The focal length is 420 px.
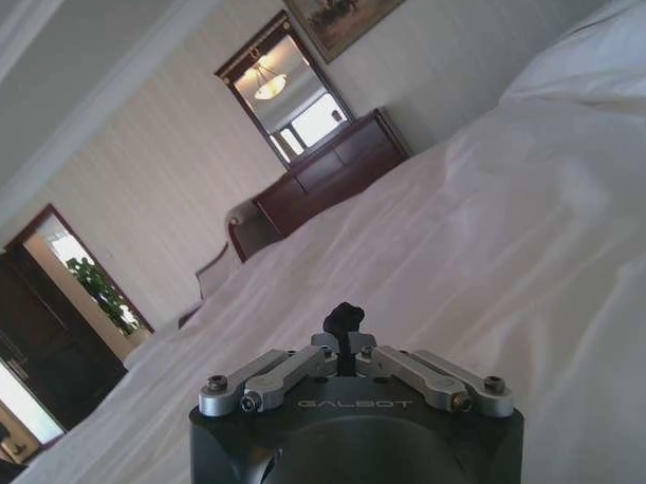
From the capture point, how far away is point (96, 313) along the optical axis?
4.77 m

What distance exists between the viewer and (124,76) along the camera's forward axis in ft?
11.42

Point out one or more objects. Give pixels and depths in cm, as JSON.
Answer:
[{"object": "bed", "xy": [495, 231], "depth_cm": 40.6}]

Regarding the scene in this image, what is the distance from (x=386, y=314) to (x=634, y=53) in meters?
0.51

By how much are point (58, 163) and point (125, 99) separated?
0.99 m

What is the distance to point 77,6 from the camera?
2567 millimetres

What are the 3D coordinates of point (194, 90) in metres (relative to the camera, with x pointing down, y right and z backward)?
(-1.273, -1.082, -3.464)

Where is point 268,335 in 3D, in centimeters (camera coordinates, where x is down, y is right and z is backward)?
(13.2, -7.7, -57.8)

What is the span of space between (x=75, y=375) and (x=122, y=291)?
1.01 meters

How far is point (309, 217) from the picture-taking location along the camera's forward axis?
3124 mm

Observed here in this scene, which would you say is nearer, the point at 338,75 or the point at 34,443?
the point at 338,75

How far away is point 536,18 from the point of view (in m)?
2.79

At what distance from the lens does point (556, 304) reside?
0.25 meters

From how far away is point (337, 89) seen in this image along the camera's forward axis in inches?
126.84

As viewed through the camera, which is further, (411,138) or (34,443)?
(34,443)

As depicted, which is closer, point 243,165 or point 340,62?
point 340,62

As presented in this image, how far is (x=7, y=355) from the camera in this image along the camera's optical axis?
153.40 inches

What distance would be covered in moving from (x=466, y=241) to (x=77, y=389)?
191.74 inches
